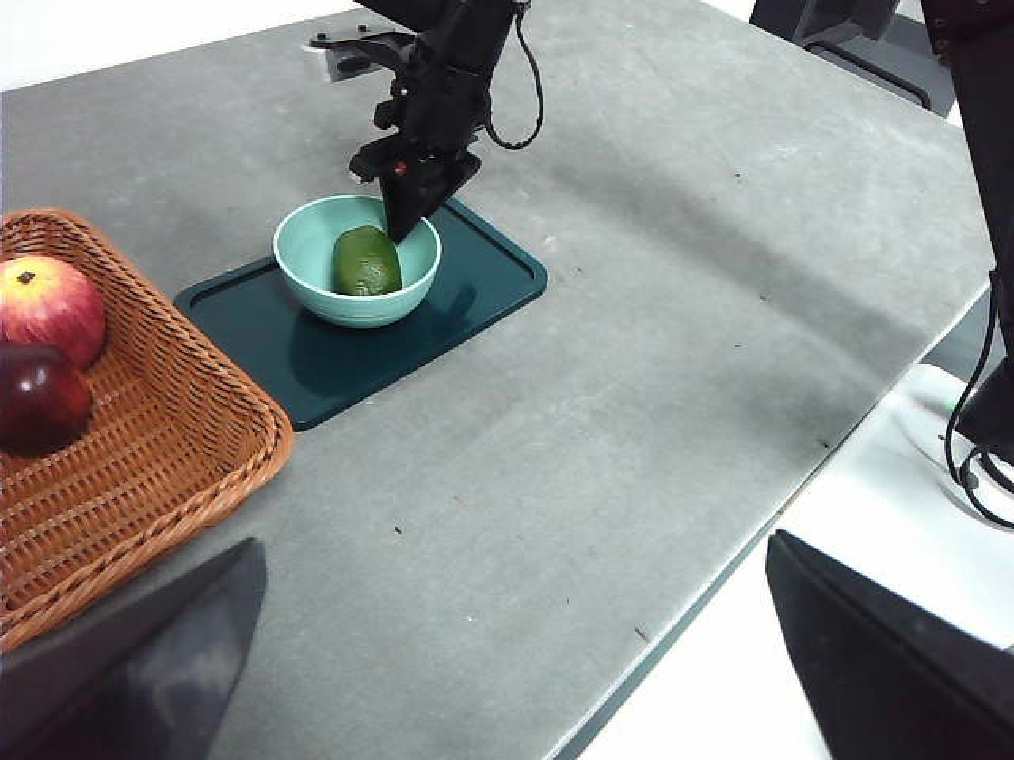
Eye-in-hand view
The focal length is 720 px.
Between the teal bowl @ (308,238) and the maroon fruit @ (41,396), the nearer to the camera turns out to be the maroon fruit.
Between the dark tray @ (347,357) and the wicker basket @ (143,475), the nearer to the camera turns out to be the wicker basket.
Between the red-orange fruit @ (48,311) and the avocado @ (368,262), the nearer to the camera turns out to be the red-orange fruit.
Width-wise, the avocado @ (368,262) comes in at 5 cm.
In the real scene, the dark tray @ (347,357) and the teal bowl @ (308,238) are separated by 10 cm, point to point.
